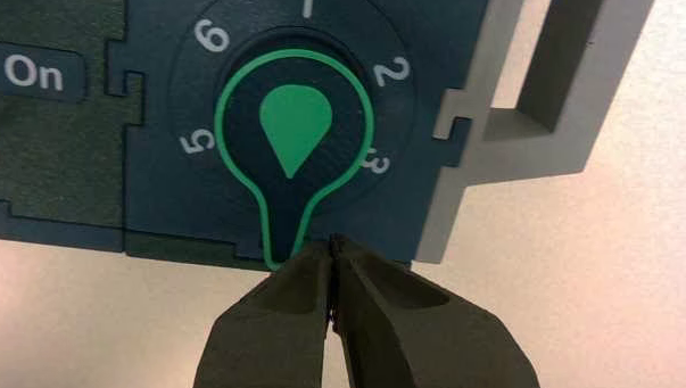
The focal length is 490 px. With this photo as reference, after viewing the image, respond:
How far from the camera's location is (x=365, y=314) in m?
0.100

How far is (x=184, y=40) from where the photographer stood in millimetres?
131

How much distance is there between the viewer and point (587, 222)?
0.926ft

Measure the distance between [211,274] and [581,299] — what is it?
8.71 inches

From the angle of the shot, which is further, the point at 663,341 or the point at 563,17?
the point at 663,341

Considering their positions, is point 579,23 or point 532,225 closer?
point 579,23

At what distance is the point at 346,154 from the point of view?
0.427 feet

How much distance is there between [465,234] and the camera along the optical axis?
0.277 metres

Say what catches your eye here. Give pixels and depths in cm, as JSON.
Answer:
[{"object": "knob", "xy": [294, 130], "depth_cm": 12.5}]

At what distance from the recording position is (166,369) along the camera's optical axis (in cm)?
30.1

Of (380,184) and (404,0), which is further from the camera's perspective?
(380,184)

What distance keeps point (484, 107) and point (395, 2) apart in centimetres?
4.2

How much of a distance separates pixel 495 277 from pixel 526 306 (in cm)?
3.1

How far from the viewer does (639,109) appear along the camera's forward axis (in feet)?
0.833

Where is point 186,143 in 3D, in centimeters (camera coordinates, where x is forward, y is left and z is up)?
(14.5, 4.8, 1.5)

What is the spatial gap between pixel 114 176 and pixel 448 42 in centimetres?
11.0

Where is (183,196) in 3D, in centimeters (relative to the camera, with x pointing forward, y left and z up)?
(15.3, 5.2, -0.1)

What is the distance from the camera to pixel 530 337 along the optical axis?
0.317 m
